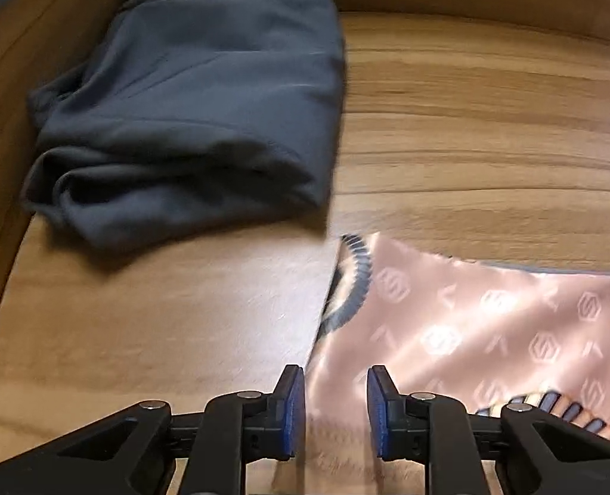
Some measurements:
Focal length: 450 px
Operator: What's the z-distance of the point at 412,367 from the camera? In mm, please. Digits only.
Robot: 192
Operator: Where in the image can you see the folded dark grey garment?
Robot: 193,108
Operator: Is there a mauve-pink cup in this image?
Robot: No.
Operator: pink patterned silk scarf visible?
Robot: Yes.
